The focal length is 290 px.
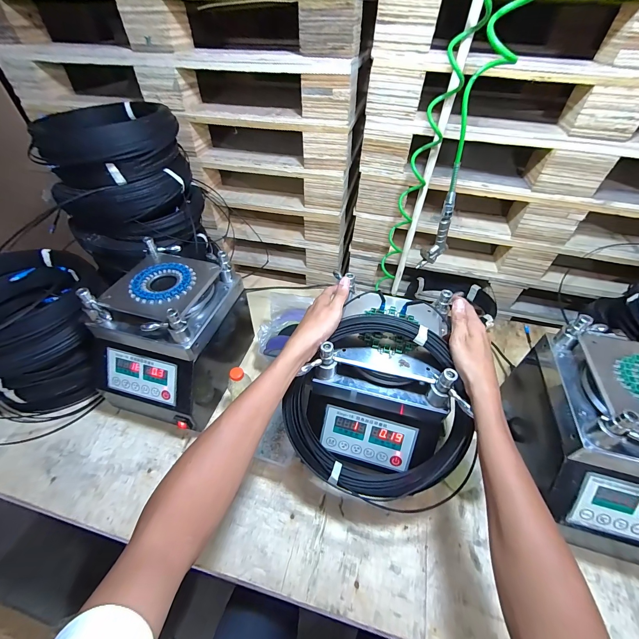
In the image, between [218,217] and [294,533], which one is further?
[218,217]

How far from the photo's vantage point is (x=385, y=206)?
2.816 ft

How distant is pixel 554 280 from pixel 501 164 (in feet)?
1.240

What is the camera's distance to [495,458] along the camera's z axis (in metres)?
0.339

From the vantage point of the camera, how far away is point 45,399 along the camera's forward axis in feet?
2.142

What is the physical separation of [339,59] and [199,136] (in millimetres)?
479

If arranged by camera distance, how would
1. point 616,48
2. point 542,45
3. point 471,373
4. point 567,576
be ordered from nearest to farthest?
1. point 567,576
2. point 471,373
3. point 616,48
4. point 542,45

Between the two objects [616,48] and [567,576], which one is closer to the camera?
[567,576]

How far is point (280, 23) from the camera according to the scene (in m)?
1.286

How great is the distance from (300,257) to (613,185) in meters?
1.002

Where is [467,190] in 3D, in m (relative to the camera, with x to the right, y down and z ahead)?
(0.390, -0.340, 0.778)

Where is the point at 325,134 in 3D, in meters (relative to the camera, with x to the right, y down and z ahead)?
(0.015, -0.489, 0.776)

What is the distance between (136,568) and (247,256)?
1.045 metres

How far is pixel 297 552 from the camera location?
50.7 centimetres

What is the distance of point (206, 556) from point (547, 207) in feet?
3.487

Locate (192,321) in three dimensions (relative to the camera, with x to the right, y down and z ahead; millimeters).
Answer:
(-242, 3, 562)

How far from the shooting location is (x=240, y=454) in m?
0.345

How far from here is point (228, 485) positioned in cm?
33.1

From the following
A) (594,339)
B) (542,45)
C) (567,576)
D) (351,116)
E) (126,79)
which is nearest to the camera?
(567,576)

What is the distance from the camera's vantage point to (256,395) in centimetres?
37.1

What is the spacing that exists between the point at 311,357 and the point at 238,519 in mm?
350

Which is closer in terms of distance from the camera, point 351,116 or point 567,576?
point 567,576

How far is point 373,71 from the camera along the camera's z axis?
65.6cm
